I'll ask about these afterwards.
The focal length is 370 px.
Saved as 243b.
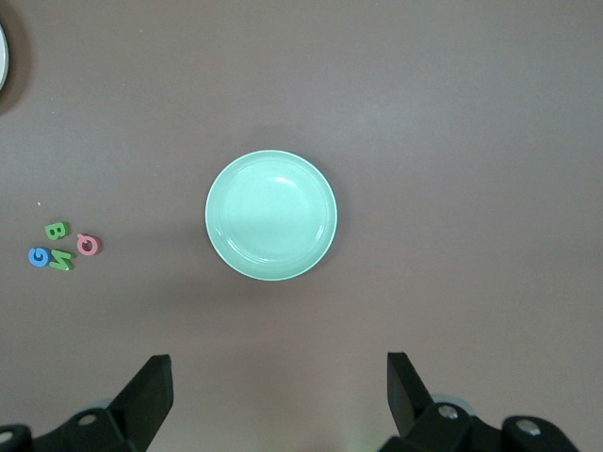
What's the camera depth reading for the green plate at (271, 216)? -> The camera is 57.2 centimeters from the green plate at (271, 216).
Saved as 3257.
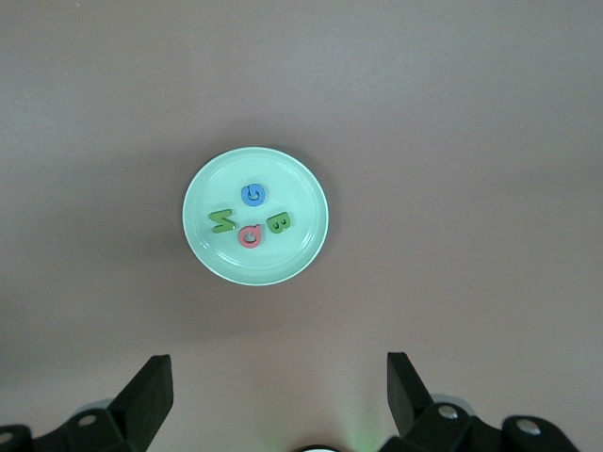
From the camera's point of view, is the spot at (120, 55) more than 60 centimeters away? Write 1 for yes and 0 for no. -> 0
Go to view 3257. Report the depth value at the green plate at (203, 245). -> Looks like 51.9 centimeters.
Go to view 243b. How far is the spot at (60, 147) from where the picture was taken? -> That's 56.2 centimeters.
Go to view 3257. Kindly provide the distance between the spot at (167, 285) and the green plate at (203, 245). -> The distance is about 9.7 centimeters.
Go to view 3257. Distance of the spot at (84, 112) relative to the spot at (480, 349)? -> Roughly 70.8 centimeters.
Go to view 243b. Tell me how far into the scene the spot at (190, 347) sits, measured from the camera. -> It's about 61.6 centimeters away.
